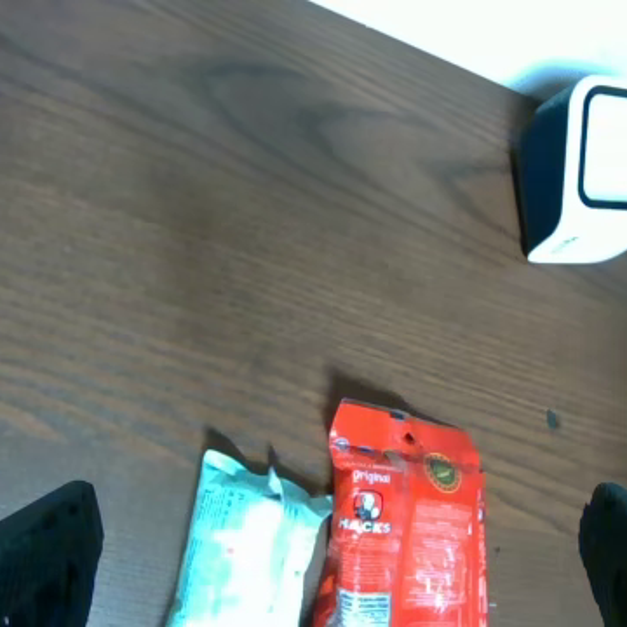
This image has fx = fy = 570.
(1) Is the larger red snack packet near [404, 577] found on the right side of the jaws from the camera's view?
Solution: Yep.
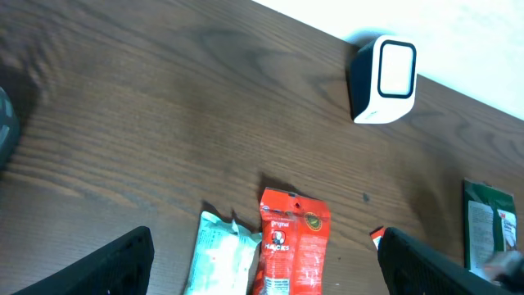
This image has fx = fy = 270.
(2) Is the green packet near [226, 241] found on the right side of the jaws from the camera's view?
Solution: Nope.
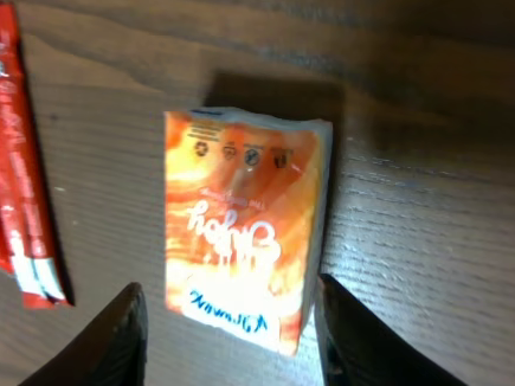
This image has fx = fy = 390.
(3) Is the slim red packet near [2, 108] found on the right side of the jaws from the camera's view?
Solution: Nope.
